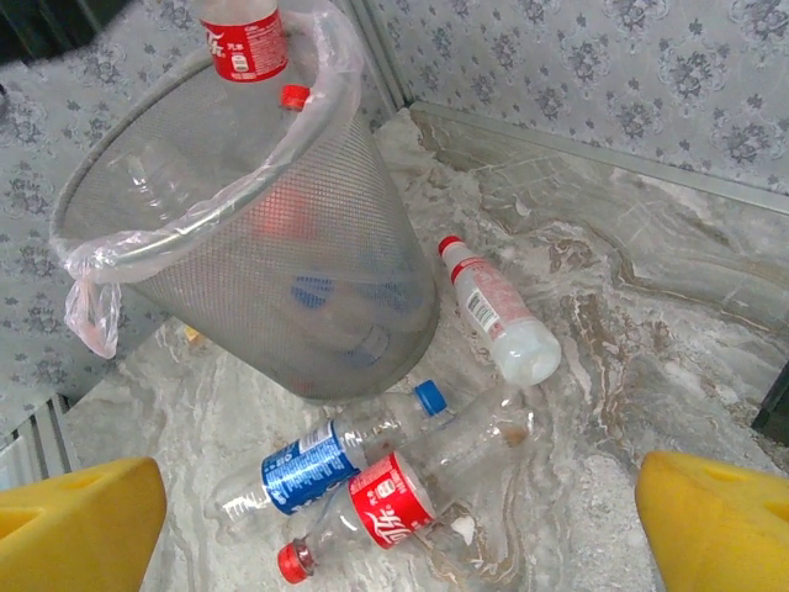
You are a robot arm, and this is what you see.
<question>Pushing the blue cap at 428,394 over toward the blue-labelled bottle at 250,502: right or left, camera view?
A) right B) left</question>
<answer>B)</answer>
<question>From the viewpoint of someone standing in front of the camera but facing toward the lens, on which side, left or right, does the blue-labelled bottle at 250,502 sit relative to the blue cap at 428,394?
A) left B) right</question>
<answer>B)</answer>
